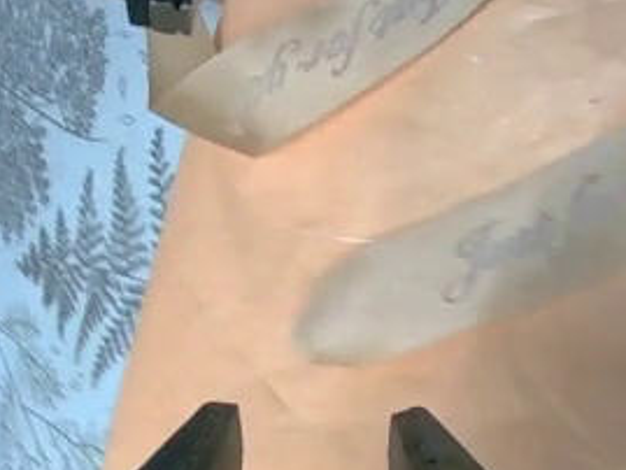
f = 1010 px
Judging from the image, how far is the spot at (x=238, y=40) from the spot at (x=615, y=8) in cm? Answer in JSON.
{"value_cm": 9.3}
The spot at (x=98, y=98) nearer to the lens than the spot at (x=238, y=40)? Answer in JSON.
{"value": false}
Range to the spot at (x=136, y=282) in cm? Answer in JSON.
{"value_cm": 33.8}
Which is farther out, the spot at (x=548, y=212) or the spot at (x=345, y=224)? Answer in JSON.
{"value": "spot at (x=345, y=224)"}
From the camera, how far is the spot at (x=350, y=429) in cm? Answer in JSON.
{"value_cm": 23.6}
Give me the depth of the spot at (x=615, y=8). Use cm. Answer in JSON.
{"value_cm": 19.9}
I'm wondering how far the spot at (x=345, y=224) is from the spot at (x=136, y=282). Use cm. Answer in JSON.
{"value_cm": 12.2}
